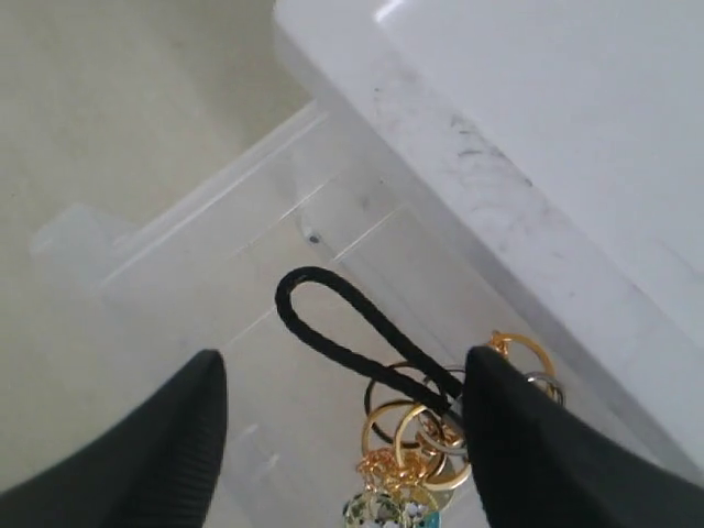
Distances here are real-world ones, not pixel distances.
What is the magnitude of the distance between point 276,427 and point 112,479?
282mm

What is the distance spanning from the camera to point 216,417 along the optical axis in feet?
0.335

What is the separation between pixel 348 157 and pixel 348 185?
0.020 m

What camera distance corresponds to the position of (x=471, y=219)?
0.408ft

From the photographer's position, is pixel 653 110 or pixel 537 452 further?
pixel 653 110

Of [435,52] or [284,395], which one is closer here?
[435,52]

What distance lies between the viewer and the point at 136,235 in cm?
36.4

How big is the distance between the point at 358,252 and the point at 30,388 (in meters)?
0.221

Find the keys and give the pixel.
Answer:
[424, 441]

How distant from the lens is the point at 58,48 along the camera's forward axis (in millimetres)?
397

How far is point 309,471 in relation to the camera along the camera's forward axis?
1.086 feet

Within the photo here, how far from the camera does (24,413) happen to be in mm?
336

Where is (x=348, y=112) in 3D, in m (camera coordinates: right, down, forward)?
(0.000, -0.032, 0.136)

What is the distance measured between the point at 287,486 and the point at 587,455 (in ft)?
0.947

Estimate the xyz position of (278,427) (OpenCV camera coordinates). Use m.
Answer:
(-0.044, 0.117, 0.337)

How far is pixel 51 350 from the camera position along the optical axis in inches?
13.58

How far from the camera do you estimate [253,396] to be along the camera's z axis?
34.1cm

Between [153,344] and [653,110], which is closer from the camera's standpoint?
[653,110]
